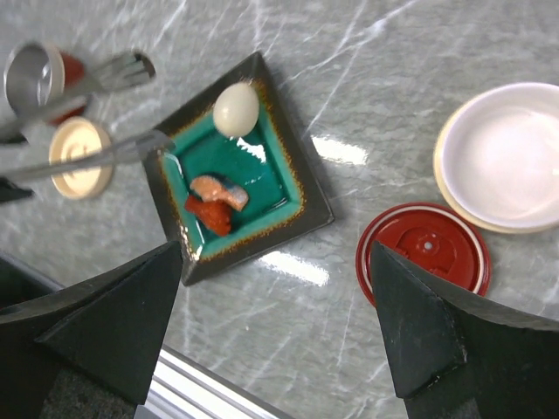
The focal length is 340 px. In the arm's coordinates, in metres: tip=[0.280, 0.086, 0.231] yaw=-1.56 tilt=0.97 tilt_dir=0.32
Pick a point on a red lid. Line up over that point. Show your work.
Red lid: pixel (428, 233)
Spot straight below the gripper: (366, 232)
Error right in the image ≈ 0.057 m
Error up in the image ≈ -0.001 m
Image right, in the arm's axes = (cos(yaw), sin(yaw)) = (cos(-1.56), sin(-1.56)) = (0.011, -1.000)
Image up, in the arm's axes = (-sin(yaw), cos(yaw)) = (1.000, 0.011)
Move = error right × image right + error up × image up = 0.057 × (0.011, -1.000) + (-0.001) × (1.000, 0.011) = (0.000, -0.057) m
Target = tip + move = (0.280, 0.086) + (0.000, -0.057) = (0.280, 0.029) m
Distance to move = √(0.000² + (-0.057)²) = 0.057 m
Lined up before the move (within 0.02 m)? 0.057 ≥ 0.02, so no
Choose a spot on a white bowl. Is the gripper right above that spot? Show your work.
White bowl: pixel (495, 159)
Spot straight below the gripper: (366, 232)
Error right in the image ≈ 0.112 m
Error up in the image ≈ 0.066 m
Image right, in the arm's axes = (cos(yaw), sin(yaw)) = (cos(-1.56), sin(-1.56)) = (0.011, -1.000)
Image up, in the arm's axes = (-sin(yaw), cos(yaw)) = (1.000, 0.011)
Move = error right × image right + error up × image up = 0.112 × (0.011, -1.000) + 0.066 × (1.000, 0.011) = (0.067, -0.111) m
Target = tip + move = (0.280, 0.086) + (0.067, -0.111) = (0.347, -0.025) m
Distance to move = √(0.067² + (-0.111)²) = 0.130 m
Lined up (within 0.02 m)? 0.130 ≥ 0.02, so no
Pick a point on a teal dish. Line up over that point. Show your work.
Teal dish: pixel (265, 161)
Spot straight below the gripper: (366, 232)
Error right in the image ≈ -0.114 m
Error up in the image ≈ 0.078 m
Image right, in the arm's axes = (cos(yaw), sin(yaw)) = (cos(-1.56), sin(-1.56)) = (0.011, -1.000)
Image up, in the arm's axes = (-sin(yaw), cos(yaw)) = (1.000, 0.011)
Move = error right × image right + error up × image up = -0.114 × (0.011, -1.000) + 0.078 × (1.000, 0.011) = (0.077, 0.115) m
Target = tip + move = (0.280, 0.086) + (0.077, 0.115) = (0.357, 0.201) m
Distance to move = √(0.077² + 0.115²) = 0.138 m
Lined up before the move (within 0.02 m)? 0.138 ≥ 0.02, so no
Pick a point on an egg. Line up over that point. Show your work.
Egg: pixel (238, 106)
Spot straight below the gripper: (366, 232)
Error right in the image ≈ -0.126 m
Error up in the image ≈ 0.130 m
Image right, in the arm's axes = (cos(yaw), sin(yaw)) = (cos(-1.56), sin(-1.56)) = (0.011, -1.000)
Image up, in the arm's axes = (-sin(yaw), cos(yaw)) = (1.000, 0.011)
Move = error right × image right + error up × image up = -0.126 × (0.011, -1.000) + 0.130 × (1.000, 0.011) = (0.129, 0.127) m
Target = tip + move = (0.280, 0.086) + (0.129, 0.127) = (0.409, 0.213) m
Distance to move = √(0.129² + 0.127²) = 0.181 m
Lined up before the move (within 0.02 m)? 0.181 ≥ 0.02, so no
